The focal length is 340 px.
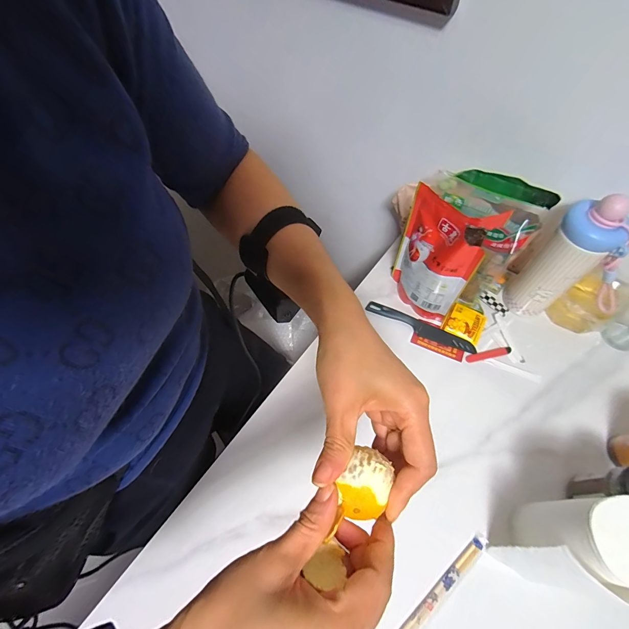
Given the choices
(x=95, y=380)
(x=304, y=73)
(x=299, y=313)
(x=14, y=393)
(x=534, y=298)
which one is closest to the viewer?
(x=14, y=393)

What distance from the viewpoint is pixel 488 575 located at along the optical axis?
424 mm

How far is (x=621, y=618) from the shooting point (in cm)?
39.9

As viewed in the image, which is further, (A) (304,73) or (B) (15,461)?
(A) (304,73)

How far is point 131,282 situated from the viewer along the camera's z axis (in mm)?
172

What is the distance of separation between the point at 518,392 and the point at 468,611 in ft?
0.995

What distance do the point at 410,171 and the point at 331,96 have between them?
207 mm

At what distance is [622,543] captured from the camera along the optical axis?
324 millimetres

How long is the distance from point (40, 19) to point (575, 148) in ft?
2.076

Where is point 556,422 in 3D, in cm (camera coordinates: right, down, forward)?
(36.8, 16.4, 51.7)

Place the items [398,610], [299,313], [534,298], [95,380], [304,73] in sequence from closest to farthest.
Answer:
1. [95,380]
2. [398,610]
3. [534,298]
4. [304,73]
5. [299,313]

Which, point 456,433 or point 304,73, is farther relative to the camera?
point 304,73

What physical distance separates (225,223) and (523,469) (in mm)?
516

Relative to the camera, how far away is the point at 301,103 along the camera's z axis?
0.686 meters

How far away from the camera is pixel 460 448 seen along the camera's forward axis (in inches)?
19.75

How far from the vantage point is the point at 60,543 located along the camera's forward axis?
0.261 meters

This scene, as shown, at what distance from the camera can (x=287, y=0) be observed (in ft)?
1.858

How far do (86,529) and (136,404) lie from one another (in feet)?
0.399

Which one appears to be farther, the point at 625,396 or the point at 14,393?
the point at 625,396

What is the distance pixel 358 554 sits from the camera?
8.20 inches

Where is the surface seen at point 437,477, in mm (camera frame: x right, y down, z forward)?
(175, 232, 482)

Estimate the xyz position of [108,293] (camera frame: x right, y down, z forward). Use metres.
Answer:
(-0.099, -0.010, 0.164)

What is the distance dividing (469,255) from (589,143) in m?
0.247
